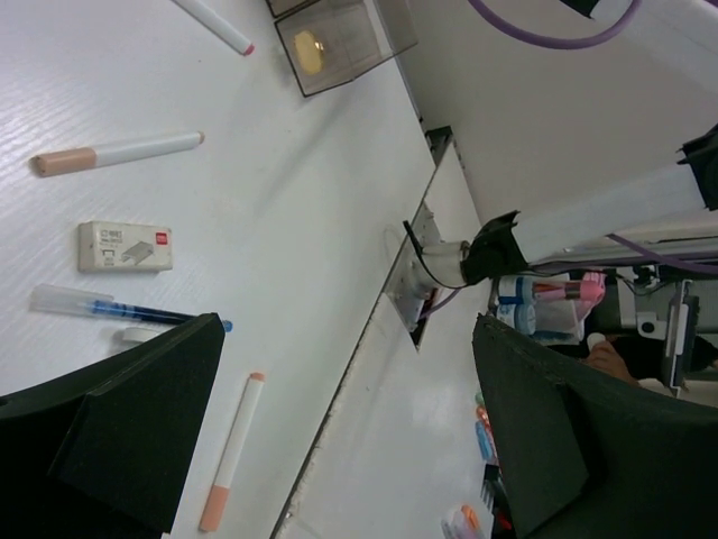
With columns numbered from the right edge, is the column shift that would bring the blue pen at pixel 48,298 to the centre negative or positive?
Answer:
negative
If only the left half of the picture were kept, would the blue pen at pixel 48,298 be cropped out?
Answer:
no
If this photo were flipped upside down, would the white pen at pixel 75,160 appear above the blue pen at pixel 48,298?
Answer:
no
